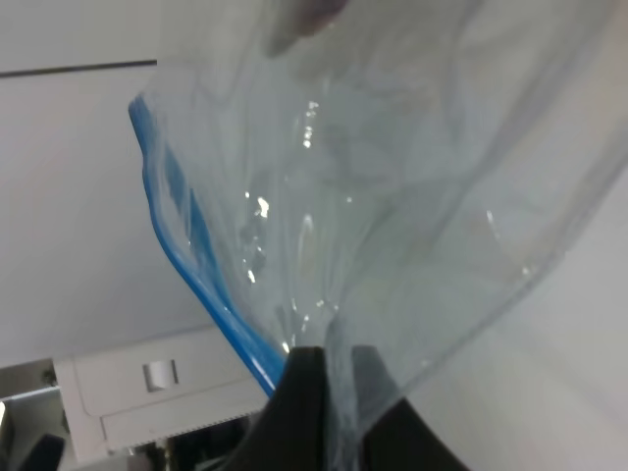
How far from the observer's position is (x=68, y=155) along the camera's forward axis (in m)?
0.630

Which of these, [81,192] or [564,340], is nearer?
[564,340]

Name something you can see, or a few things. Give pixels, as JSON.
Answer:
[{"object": "blue strip", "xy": [209, 259]}]

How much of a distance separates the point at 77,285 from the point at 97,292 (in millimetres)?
26

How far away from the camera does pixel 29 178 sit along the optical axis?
0.632 metres

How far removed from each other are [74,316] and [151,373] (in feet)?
1.985

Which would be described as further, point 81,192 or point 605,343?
point 81,192

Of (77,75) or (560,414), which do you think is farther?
(77,75)

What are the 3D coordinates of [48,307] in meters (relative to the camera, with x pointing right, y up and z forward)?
(-0.310, -0.080, 0.704)

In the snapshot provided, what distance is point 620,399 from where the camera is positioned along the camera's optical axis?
216 mm

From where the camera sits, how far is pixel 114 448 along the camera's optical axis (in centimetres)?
130.6

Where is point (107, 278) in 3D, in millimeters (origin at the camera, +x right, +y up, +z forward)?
(-244, -46, 712)

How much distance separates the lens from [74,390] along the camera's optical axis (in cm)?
125.6

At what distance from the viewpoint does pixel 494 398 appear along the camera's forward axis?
0.300 m

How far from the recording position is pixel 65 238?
67.5 cm

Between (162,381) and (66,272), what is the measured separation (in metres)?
0.668

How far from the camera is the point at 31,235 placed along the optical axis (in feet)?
2.168

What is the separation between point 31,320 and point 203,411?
65.6 cm
